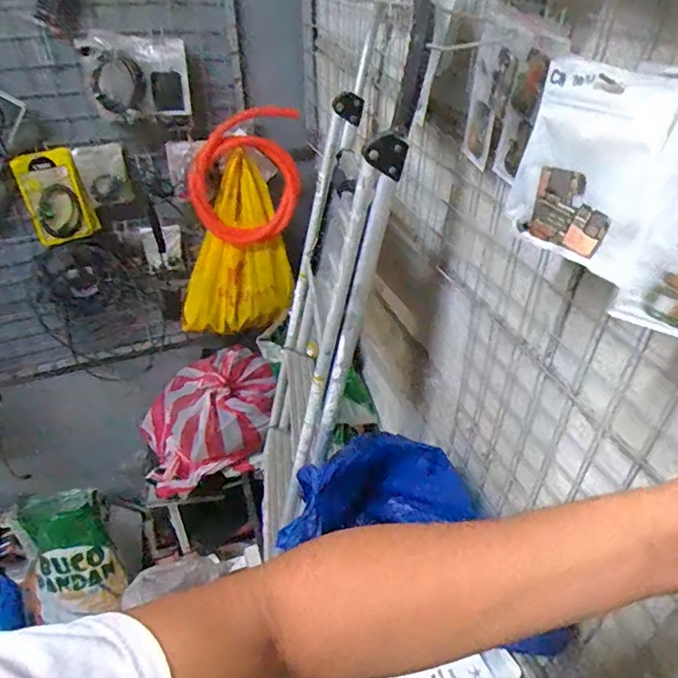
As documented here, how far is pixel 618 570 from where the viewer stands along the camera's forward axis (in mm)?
283

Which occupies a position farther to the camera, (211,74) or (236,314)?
(236,314)

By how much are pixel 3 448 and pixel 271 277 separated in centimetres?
87.6

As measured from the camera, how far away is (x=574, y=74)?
40.7cm

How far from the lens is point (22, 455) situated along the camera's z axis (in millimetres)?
1452

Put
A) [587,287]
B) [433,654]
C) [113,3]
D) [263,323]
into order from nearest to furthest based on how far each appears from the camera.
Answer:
[433,654], [587,287], [113,3], [263,323]

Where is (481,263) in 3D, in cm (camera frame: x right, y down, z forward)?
(21.5, -11.4, 77.9)

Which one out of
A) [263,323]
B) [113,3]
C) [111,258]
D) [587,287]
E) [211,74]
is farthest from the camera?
[263,323]

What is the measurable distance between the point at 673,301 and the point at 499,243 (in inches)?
13.85

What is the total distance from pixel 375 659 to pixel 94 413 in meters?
1.403

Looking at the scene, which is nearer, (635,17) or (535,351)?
(635,17)

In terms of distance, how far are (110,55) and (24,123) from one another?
0.676ft

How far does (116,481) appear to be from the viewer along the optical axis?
64.34 inches

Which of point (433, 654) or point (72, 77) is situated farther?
point (72, 77)

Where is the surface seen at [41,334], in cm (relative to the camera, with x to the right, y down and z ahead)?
(-76.8, -1.1, 133.2)

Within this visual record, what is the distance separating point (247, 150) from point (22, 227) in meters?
0.518

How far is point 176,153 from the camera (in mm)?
1171

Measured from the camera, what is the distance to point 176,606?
313mm

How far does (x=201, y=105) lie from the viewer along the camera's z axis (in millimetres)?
1186

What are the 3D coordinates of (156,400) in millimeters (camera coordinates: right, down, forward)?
(-541, 183, 1530)

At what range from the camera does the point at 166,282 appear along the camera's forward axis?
1.408 meters

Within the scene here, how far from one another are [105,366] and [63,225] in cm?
48.0

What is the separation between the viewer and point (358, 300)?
2.535ft
